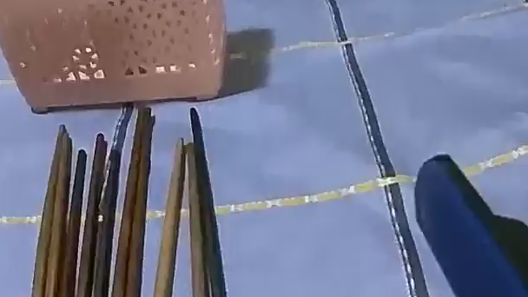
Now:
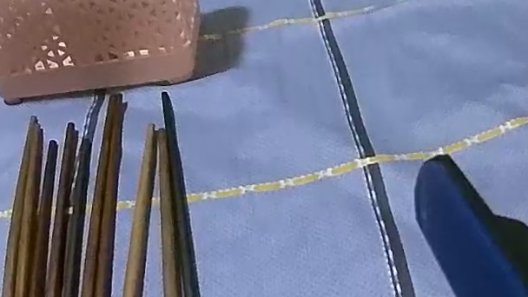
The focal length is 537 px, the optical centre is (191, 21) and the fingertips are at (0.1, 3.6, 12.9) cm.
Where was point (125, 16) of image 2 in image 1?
[157, 33]
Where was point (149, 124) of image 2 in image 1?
[178, 138]
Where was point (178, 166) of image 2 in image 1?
[206, 179]
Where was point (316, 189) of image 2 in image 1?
[339, 206]
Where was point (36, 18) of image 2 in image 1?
[70, 30]
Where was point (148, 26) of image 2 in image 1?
[180, 43]
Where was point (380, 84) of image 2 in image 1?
[400, 107]
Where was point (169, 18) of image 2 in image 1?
[201, 37]
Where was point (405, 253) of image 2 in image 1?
[423, 267]
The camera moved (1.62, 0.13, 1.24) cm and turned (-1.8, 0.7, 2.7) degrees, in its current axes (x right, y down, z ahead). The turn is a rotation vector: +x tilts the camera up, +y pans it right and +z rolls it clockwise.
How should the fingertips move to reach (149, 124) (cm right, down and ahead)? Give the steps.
Match in image 1: (178, 138)
Lens distortion: small
Corrected for the turn = (178, 138) rotated by (1.8, -0.7, -2.7) degrees = (177, 121)
Disparity in x = 177 − 149 = 28 px
Pixels from centre = 177 − 191 = -14 px
Depth = (focal length × move right − pixels from centre × move ahead) ÷ disparity = (537 × 1.62 − (-14) × 1.24) ÷ 28 = (869.94 − (-17.36)) ÷ 28 = 887.3 ÷ 28 = 31.7 cm
Right of the camera = (x − centre x) × depth ÷ focal length = (149 − 191) × 31.7 ÷ 537 = -2.5 cm
Down from the camera = (y − centre y) × depth ÷ focal length = (124 − 21) × 31.7 ÷ 537 = 6.1 cm
From the fingertips = (right, down, depth) − fingertips = (-2.5, 6.1, 31.7) − (0.1, 3.6, 12.9) = (-2.6, 2.5, 18.8) cm
Between the fingers? no
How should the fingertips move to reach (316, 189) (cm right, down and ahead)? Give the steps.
Match in image 1: (339, 206)
Lens distortion: too large to triangulate
Depth ≈ 25.5 cm
Right of the camera ≈ 6.3 cm
Down from the camera ≈ 8.5 cm
From the fingertips = (right, down, depth) − fingertips = (6.3, 8.5, 25.5) − (0.1, 3.6, 12.9) = (6.2, 4.9, 12.6) cm
Between the fingers? no
